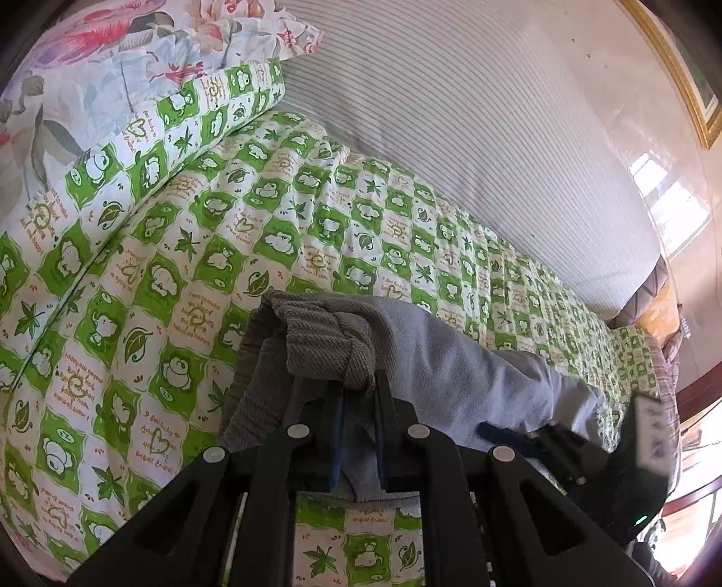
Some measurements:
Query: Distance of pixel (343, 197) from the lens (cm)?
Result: 26.5 centimeters
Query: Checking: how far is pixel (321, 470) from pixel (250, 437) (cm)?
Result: 8.0 centimeters
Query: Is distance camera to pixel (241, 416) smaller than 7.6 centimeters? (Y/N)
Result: N
